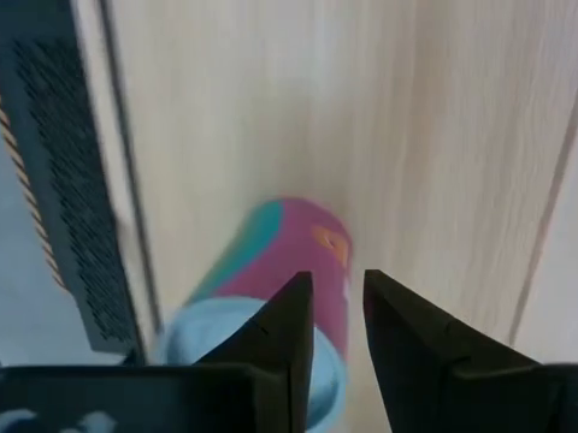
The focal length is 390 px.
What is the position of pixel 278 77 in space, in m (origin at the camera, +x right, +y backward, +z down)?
(-0.004, -0.169, -0.060)

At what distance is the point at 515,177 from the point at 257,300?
4.99 inches

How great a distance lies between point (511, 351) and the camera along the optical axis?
0.199 ft

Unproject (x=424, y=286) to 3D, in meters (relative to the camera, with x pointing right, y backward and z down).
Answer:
(0.069, -0.196, 0.036)

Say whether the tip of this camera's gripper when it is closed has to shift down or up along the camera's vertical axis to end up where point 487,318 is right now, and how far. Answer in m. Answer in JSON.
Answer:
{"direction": "down", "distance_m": 0.032}

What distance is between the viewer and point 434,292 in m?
0.20

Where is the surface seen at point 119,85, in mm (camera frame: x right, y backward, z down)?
(-79, -185, -61)

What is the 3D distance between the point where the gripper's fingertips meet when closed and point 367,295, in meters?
0.01

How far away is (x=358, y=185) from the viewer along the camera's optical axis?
18.2 centimetres

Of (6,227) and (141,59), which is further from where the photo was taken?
(6,227)

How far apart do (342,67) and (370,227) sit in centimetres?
7.5

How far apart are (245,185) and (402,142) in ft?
0.25

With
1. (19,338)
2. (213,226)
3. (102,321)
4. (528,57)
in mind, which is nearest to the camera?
(528,57)

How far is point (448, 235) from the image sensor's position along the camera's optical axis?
0.601 feet

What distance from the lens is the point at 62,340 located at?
64.13 inches

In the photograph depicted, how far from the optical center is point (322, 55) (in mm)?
163

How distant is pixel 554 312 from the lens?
0.779 ft

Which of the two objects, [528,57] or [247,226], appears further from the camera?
[247,226]

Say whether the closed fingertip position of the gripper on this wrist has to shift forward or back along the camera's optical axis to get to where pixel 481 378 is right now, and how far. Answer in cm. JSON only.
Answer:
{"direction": "back", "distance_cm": 6.1}

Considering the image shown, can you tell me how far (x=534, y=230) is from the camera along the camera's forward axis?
175mm

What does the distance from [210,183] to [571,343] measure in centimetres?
24.8

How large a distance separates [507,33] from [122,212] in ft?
0.74

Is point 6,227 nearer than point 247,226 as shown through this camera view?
No

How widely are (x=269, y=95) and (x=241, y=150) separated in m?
0.03

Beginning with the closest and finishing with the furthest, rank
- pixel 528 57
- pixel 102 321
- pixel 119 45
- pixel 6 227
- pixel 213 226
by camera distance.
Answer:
pixel 528 57 < pixel 119 45 < pixel 213 226 < pixel 102 321 < pixel 6 227

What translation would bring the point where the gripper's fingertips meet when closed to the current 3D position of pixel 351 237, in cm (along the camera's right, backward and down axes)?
(1.7, -8.4, -1.0)

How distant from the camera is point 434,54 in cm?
15.5
